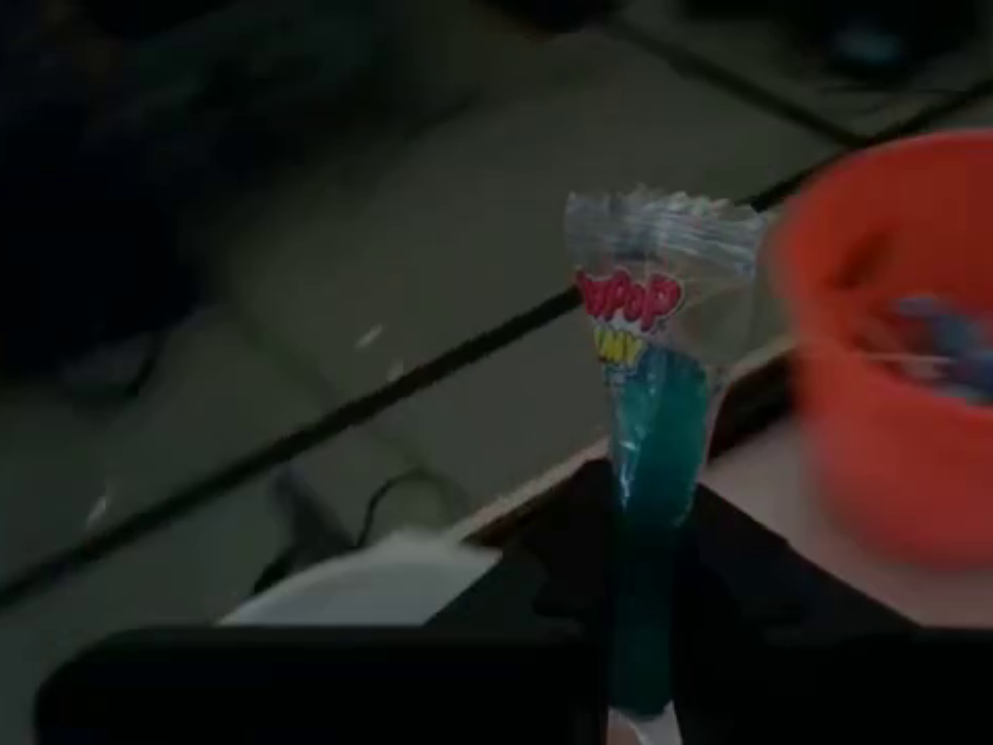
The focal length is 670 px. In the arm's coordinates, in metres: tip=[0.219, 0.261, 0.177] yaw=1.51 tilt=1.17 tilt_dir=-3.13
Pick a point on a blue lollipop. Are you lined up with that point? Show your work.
Blue lollipop: at (650, 342)
Going straight down, the gripper lands at: (635, 495)
Gap right in the picture ≈ 0.005 m
Gap up in the picture ≈ -0.002 m
Picture right, in the arm's axes = (cos(yaw), sin(yaw)) = (cos(1.51), sin(1.51)) = (0.061, 0.998)
Picture up, in the arm's axes = (-sin(yaw), cos(yaw)) = (-0.998, 0.061)
Move = gap right · picture right + gap up · picture up = 0.005 · (0.061, 0.998) + (-0.002) · (-0.998, 0.061) = (0.002, 0.005) m
Target = tip + move = (0.219, 0.261) + (0.002, 0.005) = (0.221, 0.266) m
Distance to move = √(0.002² + 0.005²) = 0.005 m
Lined up (within 0.02 m)? 0.005 < 0.02, so yes
